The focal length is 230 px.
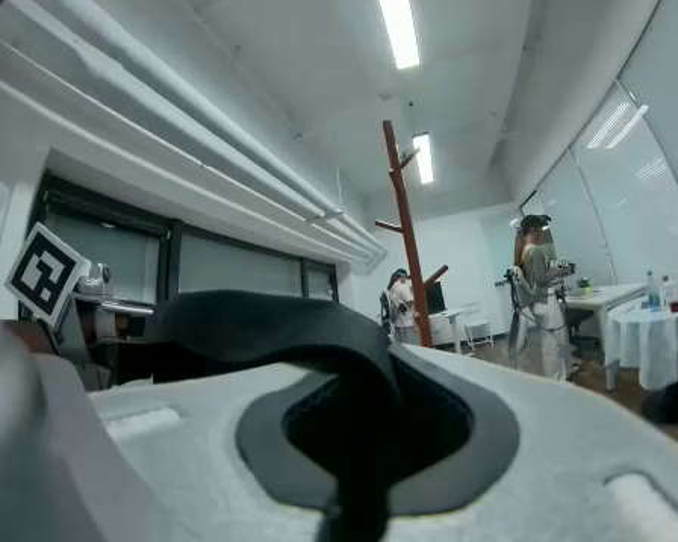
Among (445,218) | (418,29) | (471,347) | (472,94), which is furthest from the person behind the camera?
(445,218)

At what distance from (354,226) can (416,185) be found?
104.78 inches

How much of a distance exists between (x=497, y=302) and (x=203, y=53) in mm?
5424

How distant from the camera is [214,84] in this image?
1.502 m

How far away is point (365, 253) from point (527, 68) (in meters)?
4.178

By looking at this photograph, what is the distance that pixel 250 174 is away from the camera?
1510 mm

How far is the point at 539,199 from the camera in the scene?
276.4 cm

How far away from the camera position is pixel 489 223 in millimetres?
3912

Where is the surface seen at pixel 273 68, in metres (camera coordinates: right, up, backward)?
(-0.766, 2.013, -1.809)

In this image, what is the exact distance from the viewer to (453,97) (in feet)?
7.441

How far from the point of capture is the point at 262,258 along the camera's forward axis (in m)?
2.566

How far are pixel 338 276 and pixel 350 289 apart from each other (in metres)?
0.327

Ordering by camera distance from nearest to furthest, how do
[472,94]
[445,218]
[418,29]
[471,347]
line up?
[418,29] → [472,94] → [471,347] → [445,218]

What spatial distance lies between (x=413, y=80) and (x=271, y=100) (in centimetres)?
169.6

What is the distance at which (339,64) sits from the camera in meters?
1.813

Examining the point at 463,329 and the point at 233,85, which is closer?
the point at 233,85

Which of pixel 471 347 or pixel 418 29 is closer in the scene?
pixel 418 29

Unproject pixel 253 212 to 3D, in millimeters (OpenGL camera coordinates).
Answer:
(-786, 509, -2015)

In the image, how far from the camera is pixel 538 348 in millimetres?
2599

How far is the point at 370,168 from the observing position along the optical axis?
154.34 inches

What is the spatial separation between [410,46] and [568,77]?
1954 millimetres

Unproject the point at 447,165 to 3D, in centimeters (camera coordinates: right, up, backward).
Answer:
(216.1, 211.2, -395.9)

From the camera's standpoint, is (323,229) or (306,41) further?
(323,229)
